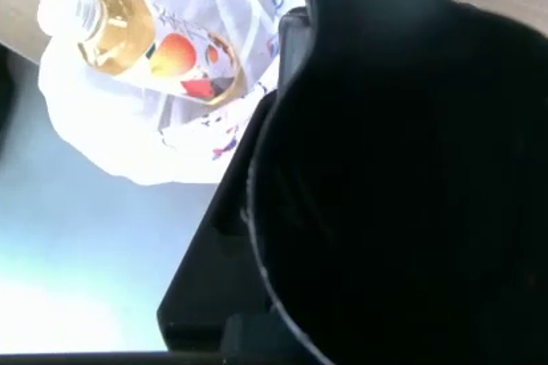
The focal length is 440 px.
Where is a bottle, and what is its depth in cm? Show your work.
Location: (142, 45)
Edges: (123, 79), (160, 7)
Size in pixels = sqrt((160 - 123)**2 + (79 - 7)**2) = 81 px
Actual size ~ 6.4 cm
Distance = focal length * actual size / size in pixels = 440 * 6.4 / 81 = 34.8 cm
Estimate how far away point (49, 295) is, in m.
1.46
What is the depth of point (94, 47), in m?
0.31
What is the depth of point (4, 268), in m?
1.57
